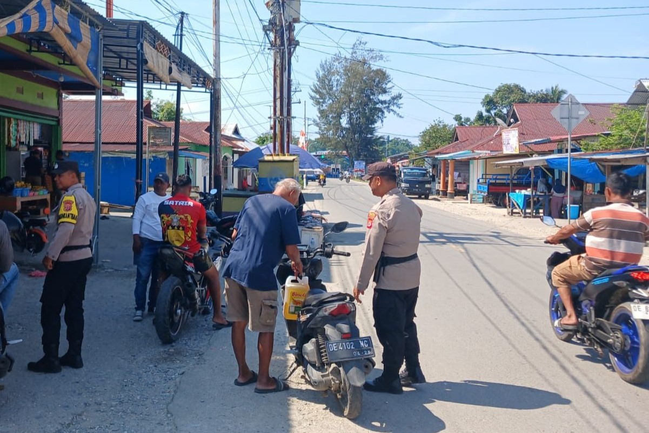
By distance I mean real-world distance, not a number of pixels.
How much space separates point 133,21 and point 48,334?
7.48 meters

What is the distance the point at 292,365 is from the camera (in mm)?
5559

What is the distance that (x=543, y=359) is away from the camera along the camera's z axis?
19.1 feet

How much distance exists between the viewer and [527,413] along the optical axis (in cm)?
452

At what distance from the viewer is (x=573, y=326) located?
5.82 metres

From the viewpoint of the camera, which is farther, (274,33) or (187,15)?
(274,33)

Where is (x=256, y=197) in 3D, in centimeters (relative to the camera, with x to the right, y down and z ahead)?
(-55, -16, 488)

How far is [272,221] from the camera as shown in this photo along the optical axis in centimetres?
475

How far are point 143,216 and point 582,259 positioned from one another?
4.96 meters

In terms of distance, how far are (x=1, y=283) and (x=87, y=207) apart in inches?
36.6

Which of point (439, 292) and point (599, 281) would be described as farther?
point (439, 292)

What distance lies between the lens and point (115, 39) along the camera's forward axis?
1205 centimetres

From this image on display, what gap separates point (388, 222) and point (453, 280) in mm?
5387

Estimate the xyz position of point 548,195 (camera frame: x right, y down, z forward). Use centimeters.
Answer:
(862, -81, 2281)

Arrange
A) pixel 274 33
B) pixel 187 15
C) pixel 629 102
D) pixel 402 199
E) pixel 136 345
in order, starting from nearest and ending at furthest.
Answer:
pixel 402 199
pixel 136 345
pixel 187 15
pixel 274 33
pixel 629 102

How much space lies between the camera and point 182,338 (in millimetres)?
6379

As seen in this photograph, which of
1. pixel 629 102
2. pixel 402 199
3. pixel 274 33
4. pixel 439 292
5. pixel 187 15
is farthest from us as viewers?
pixel 629 102

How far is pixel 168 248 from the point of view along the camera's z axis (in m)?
6.32

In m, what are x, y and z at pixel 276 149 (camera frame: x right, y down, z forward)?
(-1.75, -2.43, 21.53)

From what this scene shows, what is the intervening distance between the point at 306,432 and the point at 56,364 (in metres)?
2.44

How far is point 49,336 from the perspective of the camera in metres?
5.15

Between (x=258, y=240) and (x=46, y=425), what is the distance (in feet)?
6.55

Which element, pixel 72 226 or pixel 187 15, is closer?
pixel 72 226
